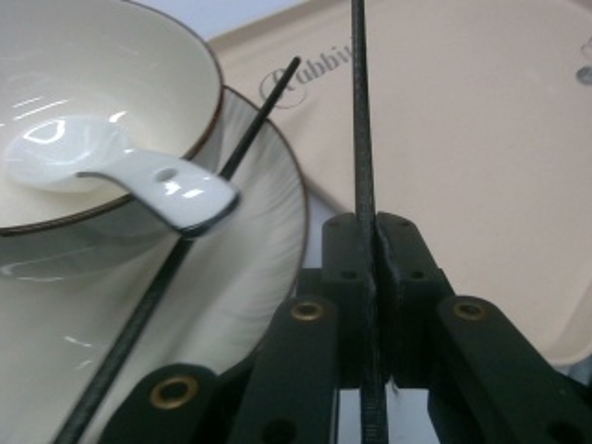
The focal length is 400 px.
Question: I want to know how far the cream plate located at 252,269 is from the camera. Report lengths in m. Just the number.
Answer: 0.173

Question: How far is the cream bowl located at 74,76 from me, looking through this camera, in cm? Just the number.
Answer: 17.1

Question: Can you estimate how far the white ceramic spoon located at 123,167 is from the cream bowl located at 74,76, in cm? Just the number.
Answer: 8.6

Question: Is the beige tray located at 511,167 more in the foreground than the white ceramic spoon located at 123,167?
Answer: no

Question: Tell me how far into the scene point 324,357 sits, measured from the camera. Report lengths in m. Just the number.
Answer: 0.061

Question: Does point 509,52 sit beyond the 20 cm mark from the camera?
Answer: yes

